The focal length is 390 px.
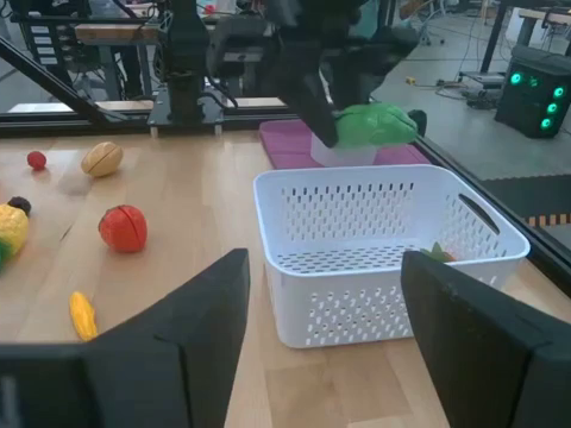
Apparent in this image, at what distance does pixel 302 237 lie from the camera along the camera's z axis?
40.4 cm

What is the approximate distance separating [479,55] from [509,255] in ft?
14.877

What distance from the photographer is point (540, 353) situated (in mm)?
58

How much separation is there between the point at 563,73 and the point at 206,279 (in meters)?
3.627

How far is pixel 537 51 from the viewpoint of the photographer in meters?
3.130

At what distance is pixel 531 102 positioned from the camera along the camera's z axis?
10.024ft

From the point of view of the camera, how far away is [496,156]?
2736mm

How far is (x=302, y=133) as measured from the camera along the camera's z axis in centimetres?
65.6

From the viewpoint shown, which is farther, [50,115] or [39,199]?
[50,115]

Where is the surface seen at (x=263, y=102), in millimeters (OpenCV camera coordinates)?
(-43, -219, 759)

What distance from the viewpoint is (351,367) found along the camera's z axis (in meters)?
0.292

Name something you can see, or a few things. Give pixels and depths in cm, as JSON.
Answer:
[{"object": "tub", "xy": [383, 257], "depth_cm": 39.8}]

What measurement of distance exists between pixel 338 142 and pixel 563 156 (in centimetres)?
317.2

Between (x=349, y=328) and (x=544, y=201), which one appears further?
(x=544, y=201)

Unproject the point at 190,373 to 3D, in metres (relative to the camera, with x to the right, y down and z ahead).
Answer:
(-0.016, 0.027, 0.066)

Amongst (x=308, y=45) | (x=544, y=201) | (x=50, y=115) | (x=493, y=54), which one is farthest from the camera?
(x=493, y=54)

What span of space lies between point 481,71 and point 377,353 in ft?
14.068

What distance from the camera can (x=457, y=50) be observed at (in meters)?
4.250
